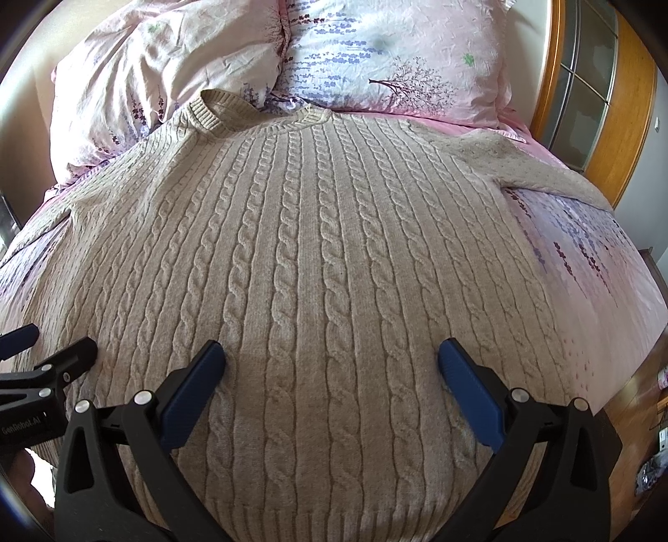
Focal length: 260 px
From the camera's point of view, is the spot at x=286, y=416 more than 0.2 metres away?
No

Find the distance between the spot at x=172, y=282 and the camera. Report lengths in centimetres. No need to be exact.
I'd estimate 14 centimetres.

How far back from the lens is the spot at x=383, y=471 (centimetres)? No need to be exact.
It's 8 centimetres away.

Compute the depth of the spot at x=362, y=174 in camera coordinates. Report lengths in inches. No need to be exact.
About 8 inches.

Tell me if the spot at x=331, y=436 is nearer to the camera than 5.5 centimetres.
No

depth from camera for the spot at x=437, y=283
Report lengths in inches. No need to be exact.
Roughly 5 inches from the viewpoint.

